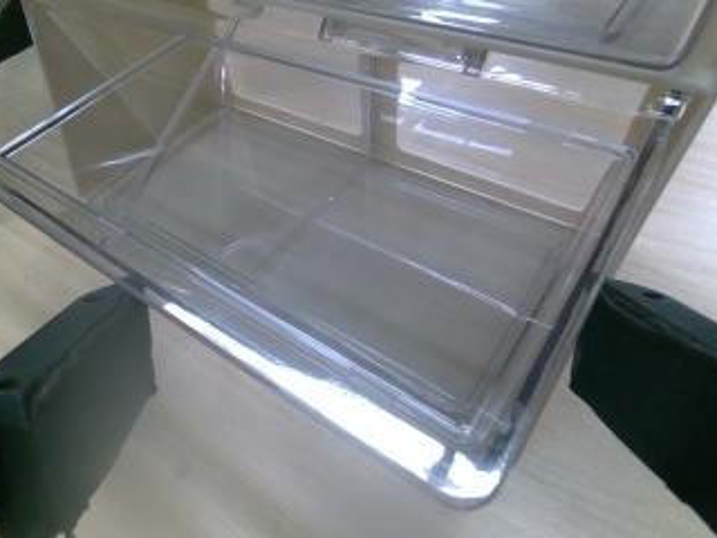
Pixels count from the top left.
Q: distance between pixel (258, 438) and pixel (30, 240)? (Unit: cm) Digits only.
18.8
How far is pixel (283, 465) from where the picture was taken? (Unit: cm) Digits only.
18.1
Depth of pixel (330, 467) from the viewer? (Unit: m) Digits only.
0.180
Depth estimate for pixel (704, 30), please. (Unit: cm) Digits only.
9.4
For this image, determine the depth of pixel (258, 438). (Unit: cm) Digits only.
18.8
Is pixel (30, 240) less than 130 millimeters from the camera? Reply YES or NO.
NO
